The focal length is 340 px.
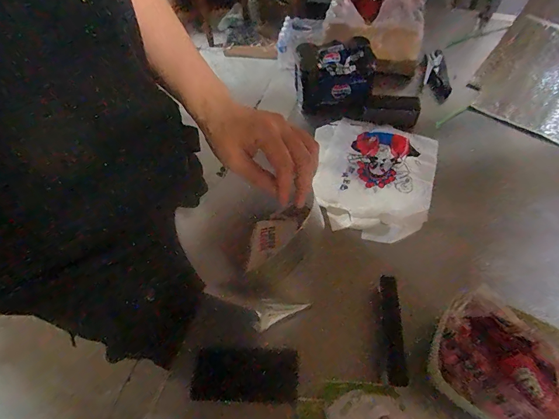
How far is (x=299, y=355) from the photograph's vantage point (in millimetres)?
530

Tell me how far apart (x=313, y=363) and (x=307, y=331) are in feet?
0.16

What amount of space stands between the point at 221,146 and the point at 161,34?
144mm

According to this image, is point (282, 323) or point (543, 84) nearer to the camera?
point (282, 323)

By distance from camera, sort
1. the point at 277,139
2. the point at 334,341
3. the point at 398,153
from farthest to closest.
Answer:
the point at 398,153, the point at 334,341, the point at 277,139

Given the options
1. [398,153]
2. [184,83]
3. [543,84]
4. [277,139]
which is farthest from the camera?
[543,84]

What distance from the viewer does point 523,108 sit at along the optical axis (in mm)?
793

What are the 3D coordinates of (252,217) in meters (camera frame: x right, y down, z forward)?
(-0.044, 0.014, 0.544)

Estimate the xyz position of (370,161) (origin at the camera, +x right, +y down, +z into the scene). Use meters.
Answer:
(0.207, -0.109, 0.765)

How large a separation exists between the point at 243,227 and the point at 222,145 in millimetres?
184

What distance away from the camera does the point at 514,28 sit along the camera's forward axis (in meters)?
0.95

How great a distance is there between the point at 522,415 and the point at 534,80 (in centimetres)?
81.9

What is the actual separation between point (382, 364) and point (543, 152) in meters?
0.63

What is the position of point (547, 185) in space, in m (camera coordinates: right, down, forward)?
(0.612, -0.054, 0.762)

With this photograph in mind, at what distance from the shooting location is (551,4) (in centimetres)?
84.3

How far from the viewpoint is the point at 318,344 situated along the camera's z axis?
53.7 centimetres

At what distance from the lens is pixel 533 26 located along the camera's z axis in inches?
34.33

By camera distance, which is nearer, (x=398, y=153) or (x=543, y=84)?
(x=398, y=153)

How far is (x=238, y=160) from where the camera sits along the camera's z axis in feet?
1.29

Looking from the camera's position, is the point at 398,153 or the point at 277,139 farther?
the point at 398,153

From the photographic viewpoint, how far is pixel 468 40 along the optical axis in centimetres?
105.6

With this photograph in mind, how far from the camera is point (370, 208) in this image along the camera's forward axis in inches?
27.37

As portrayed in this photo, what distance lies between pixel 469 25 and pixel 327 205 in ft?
2.74
